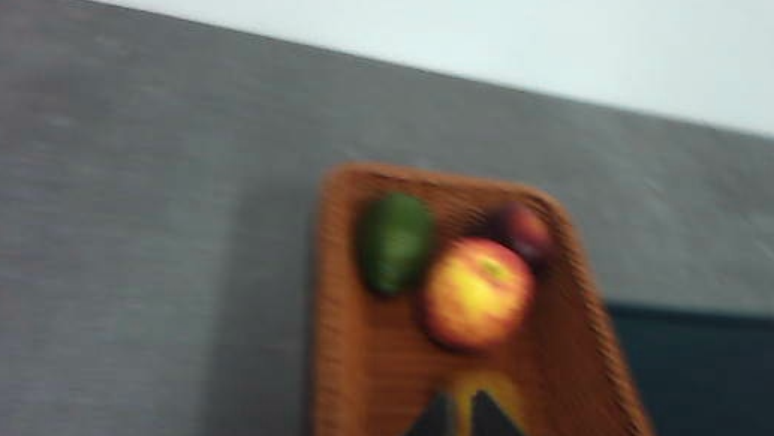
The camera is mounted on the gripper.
Let me know whether the green fruit exceeds 0.1 meters in width. No
Which has more distance from the camera: the green fruit or the plate? The plate
Longest side of the green fruit — how long? Approximately 0.074 meters
How much distance lies between the plate at (744,394) and the green fruit at (392,241), point to point? Approximately 0.307 meters
